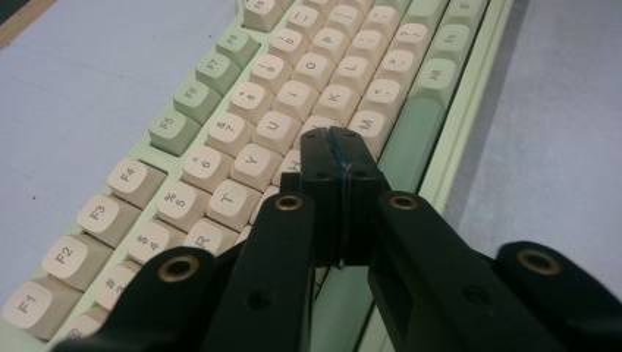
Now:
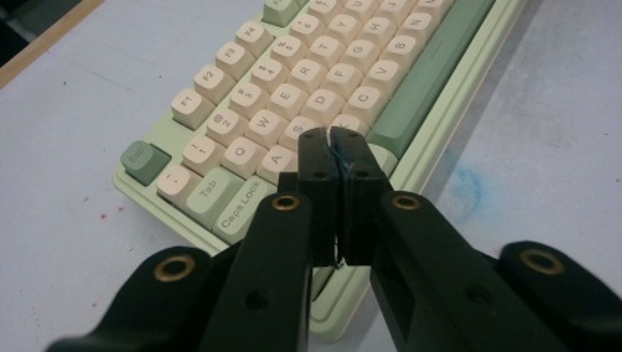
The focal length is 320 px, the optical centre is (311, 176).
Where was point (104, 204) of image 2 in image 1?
out of view
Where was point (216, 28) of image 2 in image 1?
[110, 124]
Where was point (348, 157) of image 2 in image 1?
on the gripper
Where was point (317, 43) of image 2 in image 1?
[219, 193]
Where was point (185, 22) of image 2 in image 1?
[73, 113]
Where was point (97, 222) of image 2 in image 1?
out of view
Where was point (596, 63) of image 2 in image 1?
[570, 199]
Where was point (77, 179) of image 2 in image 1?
out of view
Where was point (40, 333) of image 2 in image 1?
out of view
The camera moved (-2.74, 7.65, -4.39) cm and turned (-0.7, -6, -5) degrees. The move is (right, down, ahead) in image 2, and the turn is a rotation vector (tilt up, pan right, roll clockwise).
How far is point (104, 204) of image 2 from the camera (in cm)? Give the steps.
In image 1: out of view, so can't triangulate
Depth ≈ 20.1 cm
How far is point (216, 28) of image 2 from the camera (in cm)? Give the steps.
In image 1: (110, 124)
Lens distortion: small
Without the rotation = (110, 124) rotated by (0.7, 6, 5) degrees = (159, 108)
Parallax in y = 108 - 28 = 80 px
Pixels from centre = 108 - 176 = -68 px
Depth = (focal length × move down - pixels from centre × move ahead) / parallax = (320 × 7.65 - (-68) × (-4.39)) / 80 = (2448 - 298.52) / 80 = 2149.48 / 80 = 26.9 cm
